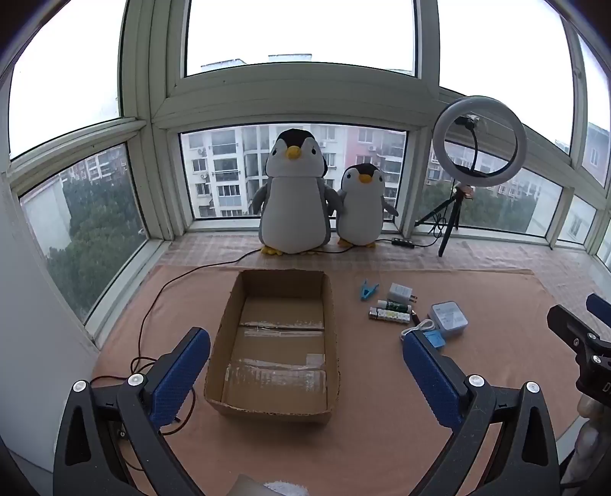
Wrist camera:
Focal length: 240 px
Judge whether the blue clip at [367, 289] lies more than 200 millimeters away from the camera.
Yes
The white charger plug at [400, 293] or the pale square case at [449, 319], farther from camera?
white charger plug
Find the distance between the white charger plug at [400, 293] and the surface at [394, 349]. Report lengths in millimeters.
126
